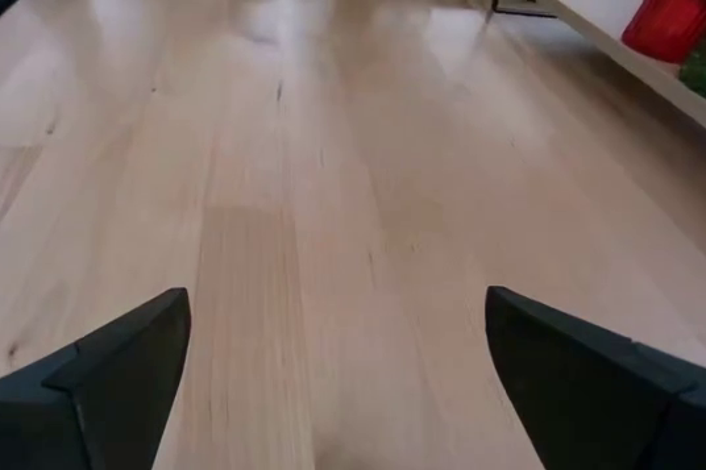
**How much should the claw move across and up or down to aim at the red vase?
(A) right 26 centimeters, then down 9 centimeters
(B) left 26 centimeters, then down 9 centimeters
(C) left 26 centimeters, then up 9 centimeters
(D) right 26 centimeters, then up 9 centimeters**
D

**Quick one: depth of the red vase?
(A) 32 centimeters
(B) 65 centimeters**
A

